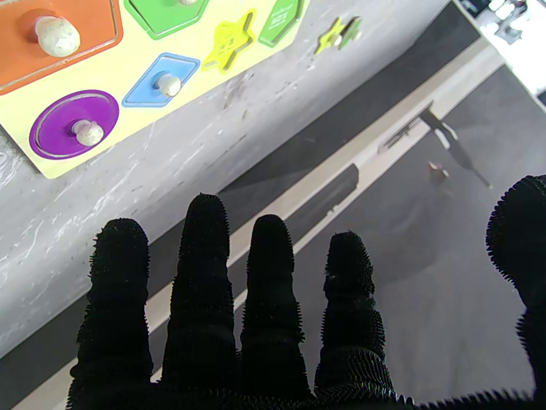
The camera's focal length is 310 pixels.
The image puts the purple circle at (x=74, y=124) at a depth of 163 mm.
The distance from the camera to point (x=8, y=359) is 375 mm.
Along the camera's viewing axis, point (x=327, y=95) is 575 mm out.
